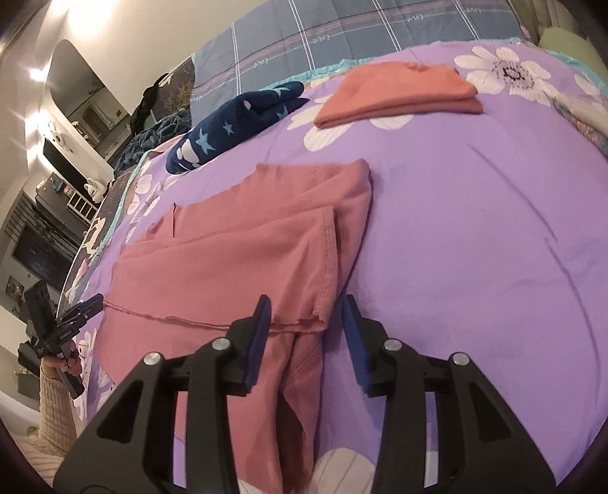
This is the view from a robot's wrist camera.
Locate a folded orange garment with one point. -> <399, 95>
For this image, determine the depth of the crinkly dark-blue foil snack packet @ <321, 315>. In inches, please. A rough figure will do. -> I don't see any crinkly dark-blue foil snack packet in this image.
